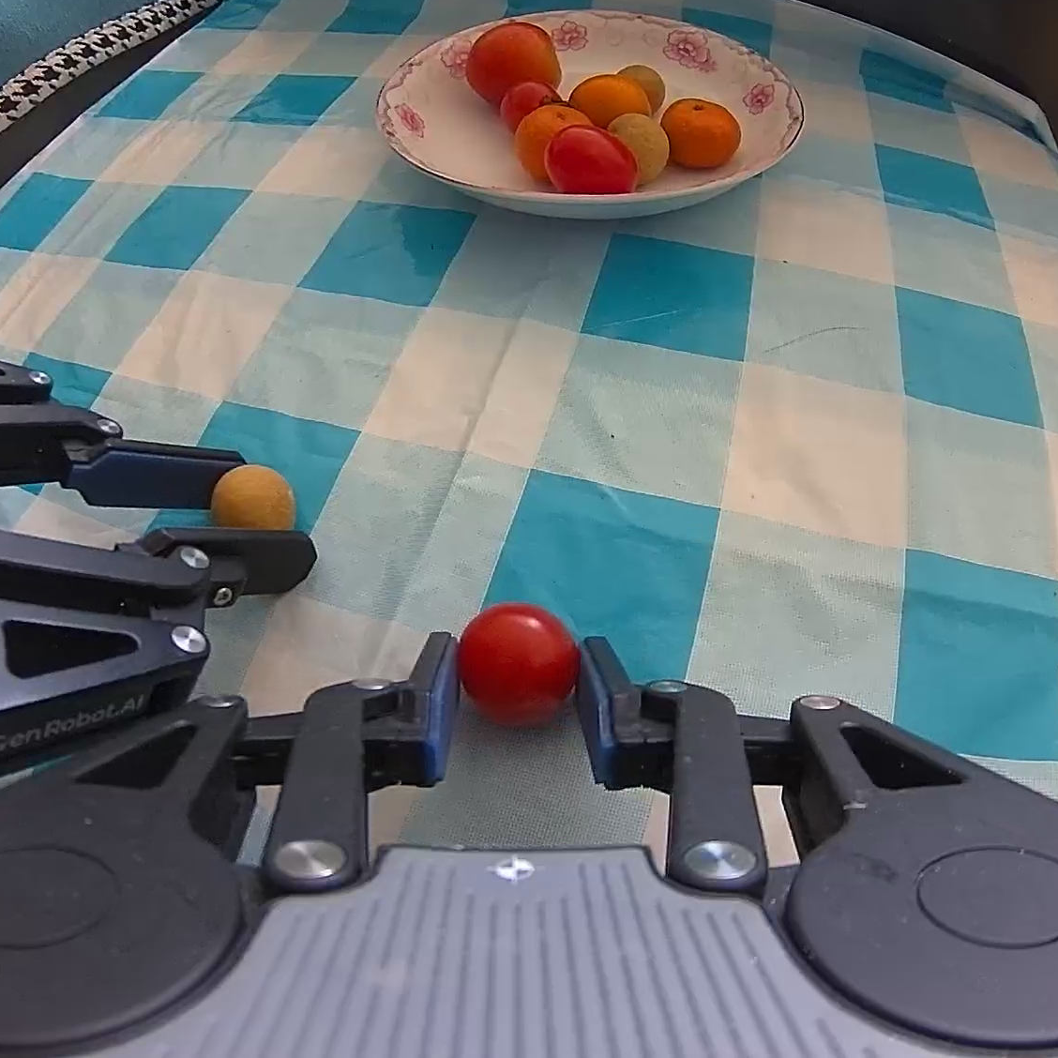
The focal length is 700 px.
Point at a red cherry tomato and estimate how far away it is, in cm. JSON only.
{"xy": [519, 657], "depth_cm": 13.3}
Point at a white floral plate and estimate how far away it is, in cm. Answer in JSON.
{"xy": [441, 128], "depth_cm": 28.3}
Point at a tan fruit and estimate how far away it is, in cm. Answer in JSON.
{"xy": [639, 132], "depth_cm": 24.0}
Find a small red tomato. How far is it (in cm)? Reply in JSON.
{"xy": [587, 158], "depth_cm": 22.4}
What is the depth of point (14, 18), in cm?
26.7
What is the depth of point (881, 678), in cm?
15.8
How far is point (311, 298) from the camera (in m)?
0.249
